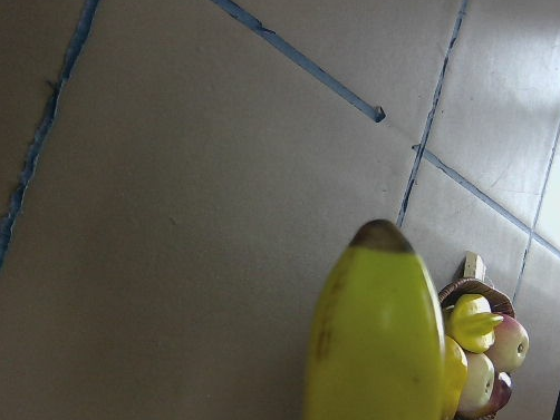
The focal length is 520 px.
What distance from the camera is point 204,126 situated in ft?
1.261

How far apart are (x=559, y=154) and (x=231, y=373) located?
2.473 feet

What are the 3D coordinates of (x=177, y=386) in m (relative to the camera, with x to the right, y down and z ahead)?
(-0.079, 0.136, 0.405)

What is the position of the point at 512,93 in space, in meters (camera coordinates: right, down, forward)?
(0.335, -0.169, 0.741)

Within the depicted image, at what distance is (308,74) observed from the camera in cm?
45.1

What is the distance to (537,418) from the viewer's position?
105.2 cm

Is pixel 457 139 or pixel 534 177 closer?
pixel 457 139

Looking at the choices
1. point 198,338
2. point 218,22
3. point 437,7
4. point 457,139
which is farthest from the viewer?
point 457,139

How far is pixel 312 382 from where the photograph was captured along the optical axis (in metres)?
0.236

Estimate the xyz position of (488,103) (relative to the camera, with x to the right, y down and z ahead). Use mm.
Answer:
(280, -144, 693)

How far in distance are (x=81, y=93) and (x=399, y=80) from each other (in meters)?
0.343

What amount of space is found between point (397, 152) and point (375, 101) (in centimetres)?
6.9

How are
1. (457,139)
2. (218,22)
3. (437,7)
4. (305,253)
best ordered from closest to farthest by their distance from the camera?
1. (218,22)
2. (305,253)
3. (437,7)
4. (457,139)

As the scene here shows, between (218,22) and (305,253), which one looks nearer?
(218,22)

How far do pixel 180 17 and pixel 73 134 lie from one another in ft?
0.364

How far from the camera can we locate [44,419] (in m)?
0.334

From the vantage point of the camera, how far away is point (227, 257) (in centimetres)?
41.9

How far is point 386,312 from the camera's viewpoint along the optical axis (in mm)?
227

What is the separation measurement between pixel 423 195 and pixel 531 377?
1.933ft

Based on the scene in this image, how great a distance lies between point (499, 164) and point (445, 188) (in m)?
0.153

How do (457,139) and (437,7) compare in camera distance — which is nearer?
(437,7)

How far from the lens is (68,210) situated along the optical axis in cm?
32.4

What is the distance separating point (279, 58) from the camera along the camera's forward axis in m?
0.424
